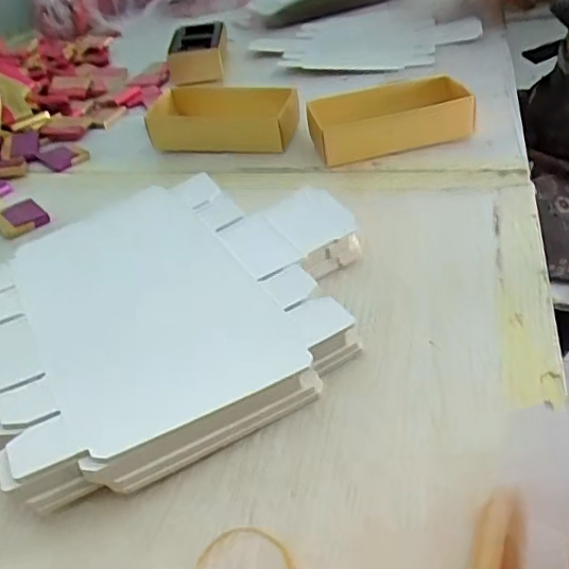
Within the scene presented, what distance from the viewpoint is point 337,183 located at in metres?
0.424

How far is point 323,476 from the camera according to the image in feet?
0.807

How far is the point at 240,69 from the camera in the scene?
66.1cm

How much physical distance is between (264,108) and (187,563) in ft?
1.255

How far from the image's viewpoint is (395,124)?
425mm

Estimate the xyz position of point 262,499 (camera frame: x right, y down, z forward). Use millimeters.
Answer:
(-9, 85, 239)

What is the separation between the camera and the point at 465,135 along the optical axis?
0.446m

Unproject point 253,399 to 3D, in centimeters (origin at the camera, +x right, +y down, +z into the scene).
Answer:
(-1.3, 4.9, 25.7)

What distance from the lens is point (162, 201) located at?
14.86 inches

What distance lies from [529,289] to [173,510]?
0.206 m

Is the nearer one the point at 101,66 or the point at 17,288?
the point at 17,288

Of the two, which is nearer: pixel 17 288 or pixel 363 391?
pixel 363 391

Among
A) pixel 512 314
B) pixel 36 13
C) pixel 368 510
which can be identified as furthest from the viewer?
pixel 36 13

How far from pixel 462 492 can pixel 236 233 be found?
0.191 metres

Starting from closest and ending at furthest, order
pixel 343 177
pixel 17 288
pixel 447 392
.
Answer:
pixel 447 392, pixel 17 288, pixel 343 177

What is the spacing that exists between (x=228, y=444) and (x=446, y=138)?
29.4 cm

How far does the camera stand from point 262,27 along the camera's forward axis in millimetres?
753

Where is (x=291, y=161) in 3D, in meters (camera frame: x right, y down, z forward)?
(0.005, -0.092, 0.454)

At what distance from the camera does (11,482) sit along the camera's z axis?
0.231 metres

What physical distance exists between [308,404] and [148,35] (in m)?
0.730

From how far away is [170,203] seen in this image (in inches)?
14.82

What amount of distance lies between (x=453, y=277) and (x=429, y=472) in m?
0.131

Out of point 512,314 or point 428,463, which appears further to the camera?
point 512,314
